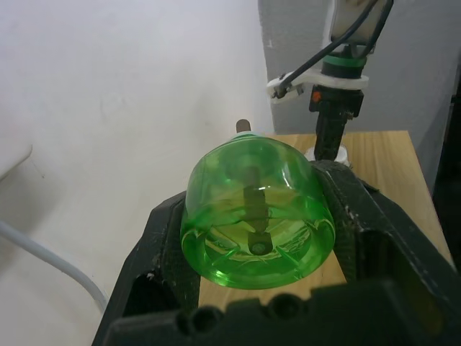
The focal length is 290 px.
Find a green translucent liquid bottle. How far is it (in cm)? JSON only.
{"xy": [258, 231], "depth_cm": 8.0}
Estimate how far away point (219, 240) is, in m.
0.08
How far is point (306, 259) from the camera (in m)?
0.09
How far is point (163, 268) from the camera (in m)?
0.07
